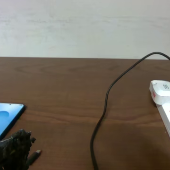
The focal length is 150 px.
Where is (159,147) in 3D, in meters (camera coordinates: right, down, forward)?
(0.135, 0.112, 0.263)

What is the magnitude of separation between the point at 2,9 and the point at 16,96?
0.347 metres

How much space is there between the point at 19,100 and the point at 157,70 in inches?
17.37

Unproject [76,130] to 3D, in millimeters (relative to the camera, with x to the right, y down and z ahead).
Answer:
(-17, 91, 312)

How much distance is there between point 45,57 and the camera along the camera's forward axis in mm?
645

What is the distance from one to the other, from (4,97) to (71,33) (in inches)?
12.38

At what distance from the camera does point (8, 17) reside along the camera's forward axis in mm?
580

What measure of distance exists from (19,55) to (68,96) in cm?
36.7

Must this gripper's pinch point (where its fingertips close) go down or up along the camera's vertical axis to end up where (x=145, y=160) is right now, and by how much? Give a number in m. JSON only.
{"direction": "down", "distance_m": 0.091}

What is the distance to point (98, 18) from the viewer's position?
53.4cm

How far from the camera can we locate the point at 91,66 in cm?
55.5

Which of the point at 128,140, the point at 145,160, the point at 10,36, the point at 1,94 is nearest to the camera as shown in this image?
the point at 145,160

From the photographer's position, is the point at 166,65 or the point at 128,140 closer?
the point at 128,140

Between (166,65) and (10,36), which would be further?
(10,36)

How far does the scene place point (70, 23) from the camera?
0.558 m

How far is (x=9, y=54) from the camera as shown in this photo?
0.660m

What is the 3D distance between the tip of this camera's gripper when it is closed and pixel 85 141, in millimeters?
205

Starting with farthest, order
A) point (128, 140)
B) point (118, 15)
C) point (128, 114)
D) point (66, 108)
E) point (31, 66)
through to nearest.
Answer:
point (31, 66) > point (118, 15) > point (66, 108) > point (128, 114) > point (128, 140)

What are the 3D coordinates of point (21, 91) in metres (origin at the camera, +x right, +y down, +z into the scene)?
(-0.174, 0.019, 0.443)

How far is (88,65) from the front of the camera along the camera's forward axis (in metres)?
0.563

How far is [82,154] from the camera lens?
0.265 metres

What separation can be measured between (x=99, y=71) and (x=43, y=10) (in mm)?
291

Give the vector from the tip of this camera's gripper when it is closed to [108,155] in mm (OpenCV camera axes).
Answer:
(31, 87, 165)

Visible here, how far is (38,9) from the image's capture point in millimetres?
549

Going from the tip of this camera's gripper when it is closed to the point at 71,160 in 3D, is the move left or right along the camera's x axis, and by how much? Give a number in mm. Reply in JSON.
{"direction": "left", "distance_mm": 31}

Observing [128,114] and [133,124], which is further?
[128,114]

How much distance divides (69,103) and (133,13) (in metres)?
0.377
